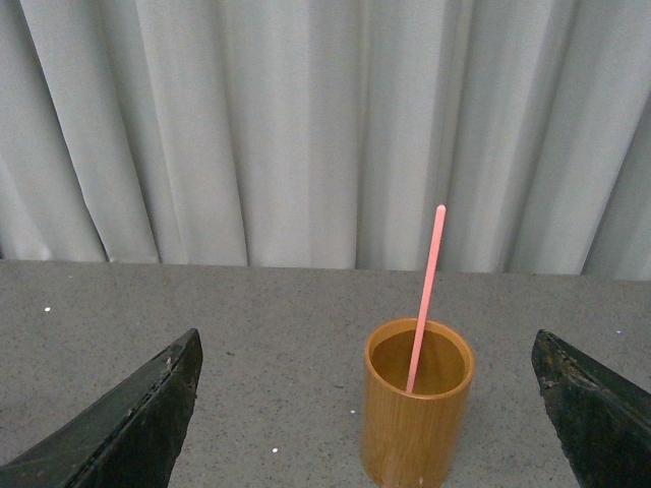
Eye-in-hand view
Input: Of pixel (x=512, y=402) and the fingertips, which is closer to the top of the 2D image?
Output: the fingertips
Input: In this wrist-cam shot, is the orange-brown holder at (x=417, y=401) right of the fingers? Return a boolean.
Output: true
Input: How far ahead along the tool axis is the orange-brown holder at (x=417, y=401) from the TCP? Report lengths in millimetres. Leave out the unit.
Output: 108
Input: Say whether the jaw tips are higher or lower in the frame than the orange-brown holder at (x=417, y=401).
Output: higher
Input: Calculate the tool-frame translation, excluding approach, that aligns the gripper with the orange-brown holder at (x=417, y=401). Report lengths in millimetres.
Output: 53 right and 154 down
